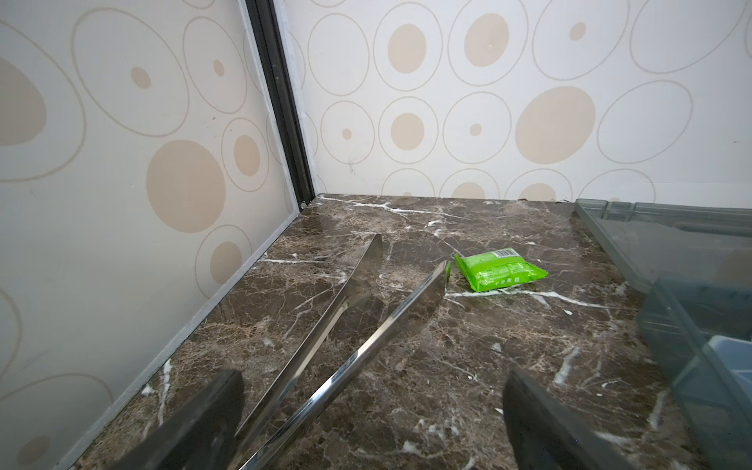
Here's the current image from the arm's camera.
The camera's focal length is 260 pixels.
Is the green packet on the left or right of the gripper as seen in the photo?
Right
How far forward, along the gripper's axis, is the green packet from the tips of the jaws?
168 mm
